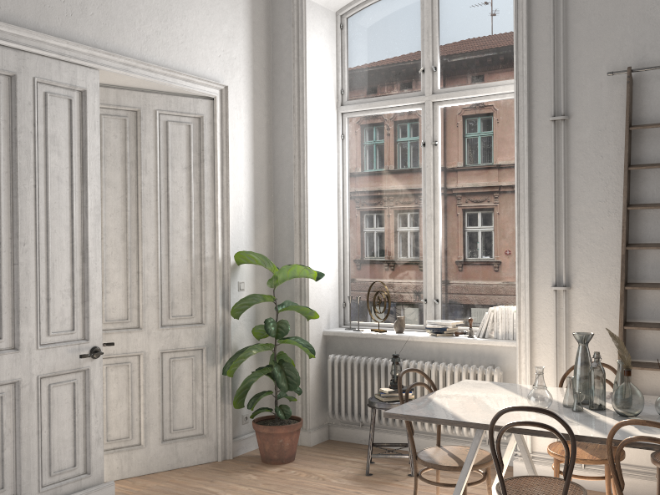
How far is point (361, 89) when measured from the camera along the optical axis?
648cm

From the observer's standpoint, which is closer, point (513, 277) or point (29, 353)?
point (29, 353)

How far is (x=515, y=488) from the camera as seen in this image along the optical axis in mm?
3613

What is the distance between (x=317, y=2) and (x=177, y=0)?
53.0 inches

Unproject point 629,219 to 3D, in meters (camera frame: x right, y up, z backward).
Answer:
(1.96, 0.19, -4.77)

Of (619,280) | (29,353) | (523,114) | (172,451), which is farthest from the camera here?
(172,451)

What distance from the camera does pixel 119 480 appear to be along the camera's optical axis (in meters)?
5.34

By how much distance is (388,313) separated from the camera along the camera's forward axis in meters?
6.04

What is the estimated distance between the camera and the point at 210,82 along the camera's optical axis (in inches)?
224

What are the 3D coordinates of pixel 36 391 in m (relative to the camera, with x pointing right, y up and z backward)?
(-1.74, -0.85, -4.46)

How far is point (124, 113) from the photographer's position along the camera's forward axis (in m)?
5.42

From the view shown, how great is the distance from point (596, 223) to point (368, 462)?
7.62ft

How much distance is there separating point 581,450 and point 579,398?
0.63m

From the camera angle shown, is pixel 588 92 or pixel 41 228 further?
pixel 588 92

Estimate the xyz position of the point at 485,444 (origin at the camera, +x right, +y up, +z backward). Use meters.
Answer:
(1.19, -1.50, -5.60)

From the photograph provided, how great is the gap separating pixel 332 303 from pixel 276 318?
1.66 feet

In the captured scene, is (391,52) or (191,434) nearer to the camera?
(191,434)

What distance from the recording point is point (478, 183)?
19.3ft

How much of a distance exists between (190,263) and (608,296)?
9.96ft

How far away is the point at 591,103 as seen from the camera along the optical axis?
491 cm

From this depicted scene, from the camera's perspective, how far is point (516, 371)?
5192mm

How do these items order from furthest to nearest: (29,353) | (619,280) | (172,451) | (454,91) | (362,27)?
(362,27) → (454,91) → (172,451) → (619,280) → (29,353)

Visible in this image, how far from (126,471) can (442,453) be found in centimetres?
243
